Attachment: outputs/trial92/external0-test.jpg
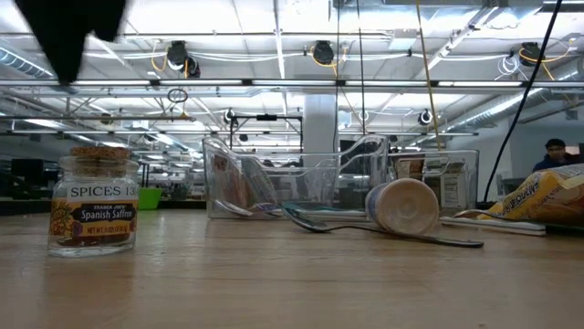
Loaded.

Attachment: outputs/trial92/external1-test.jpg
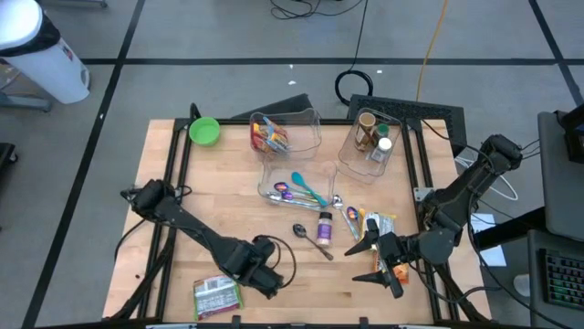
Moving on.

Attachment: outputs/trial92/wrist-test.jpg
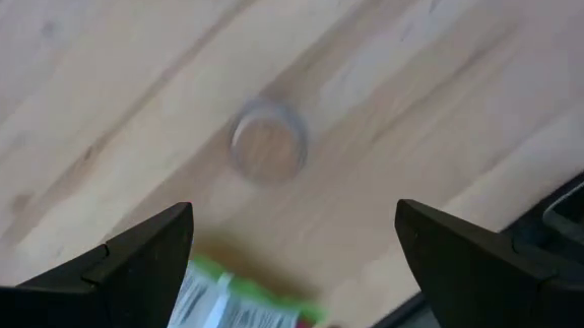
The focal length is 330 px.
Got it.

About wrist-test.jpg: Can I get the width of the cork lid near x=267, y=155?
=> 4.8 cm.
